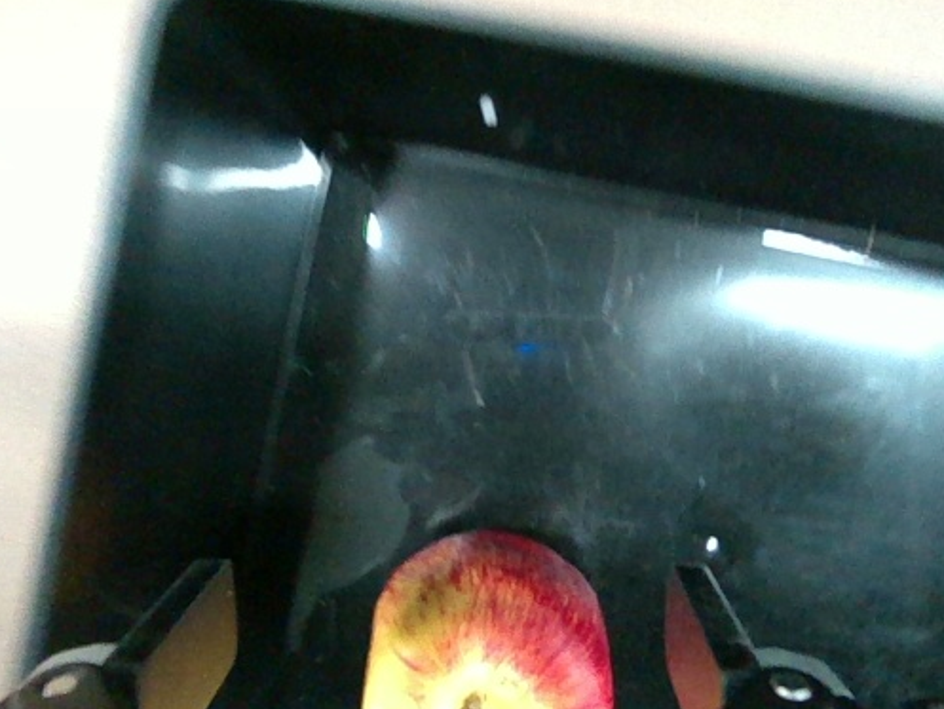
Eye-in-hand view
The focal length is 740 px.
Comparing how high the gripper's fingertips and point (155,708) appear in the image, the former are higher.
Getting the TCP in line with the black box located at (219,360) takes 6.7 cm to the left and 5.0 cm up.
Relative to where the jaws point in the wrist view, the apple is 1.8 cm down.
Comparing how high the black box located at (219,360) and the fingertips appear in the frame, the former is higher.
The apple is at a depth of 17.5 cm.
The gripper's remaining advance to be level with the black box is 4.4 cm.
